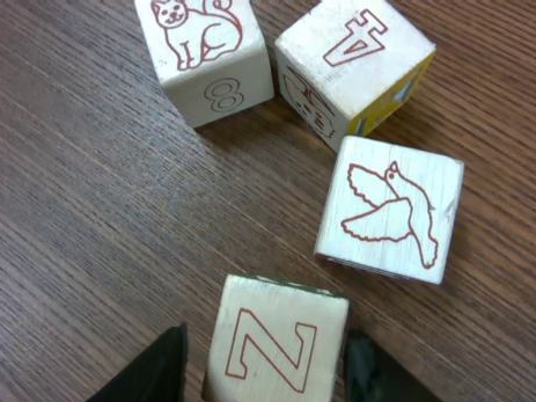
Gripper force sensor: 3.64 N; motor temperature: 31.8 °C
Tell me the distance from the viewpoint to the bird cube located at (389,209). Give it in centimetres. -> 8.8cm
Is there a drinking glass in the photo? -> No, there isn't.
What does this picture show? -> Several white blocks with reddish-brown letters and drawings sit on a dark wood-grain surface, with dark gripper fingers on either side of the nearest one.
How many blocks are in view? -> Four blocks.
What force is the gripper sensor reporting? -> The gripper force sensor reads 3.64 N.
